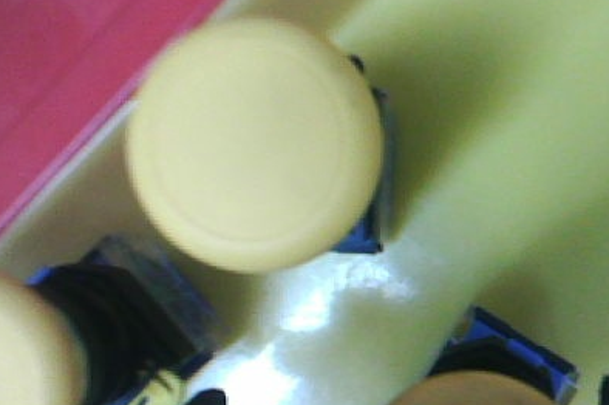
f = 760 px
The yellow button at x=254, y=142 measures 4 cm across.
